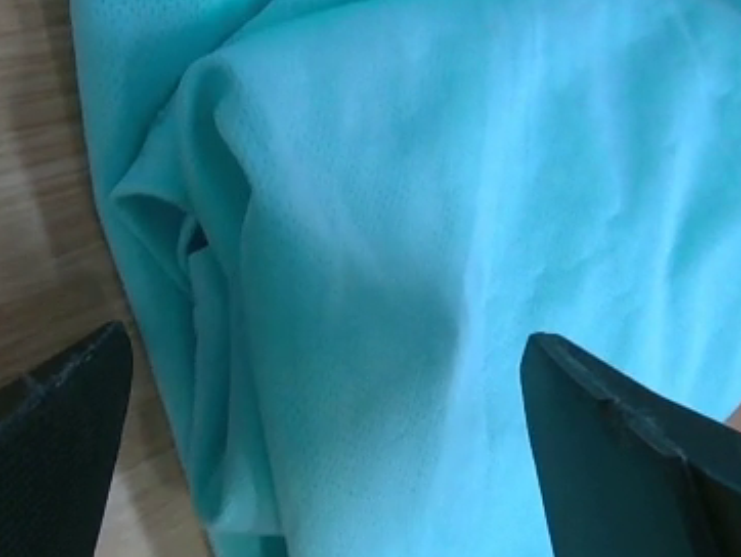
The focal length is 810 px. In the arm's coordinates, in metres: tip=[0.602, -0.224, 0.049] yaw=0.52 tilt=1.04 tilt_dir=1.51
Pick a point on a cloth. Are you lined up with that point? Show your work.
Cloth: pixel (420, 113)
Where the gripper would land if lowered vertically: (329, 340)
Gap right in the picture ≈ 0.014 m
Gap up in the picture ≈ 0.042 m
Picture right, in the arm's axes = (cos(yaw), sin(yaw)) = (cos(0.52), sin(0.52)) = (0.868, 0.497)
Picture up, in the arm's axes = (-sin(yaw), cos(yaw)) = (-0.497, 0.868)
Move = gap right · picture right + gap up · picture up = 0.014 · (0.868, 0.497) + 0.042 · (-0.497, 0.868) = (-0.009, 0.043) m
Target = tip + move = (0.602, -0.224) + (-0.009, 0.043) = (0.593, -0.181) m
Distance to move = √((-0.009)² + 0.043²) = 0.044 m
Lined up (within 0.02 m)? 0.044 ≥ 0.02, so no
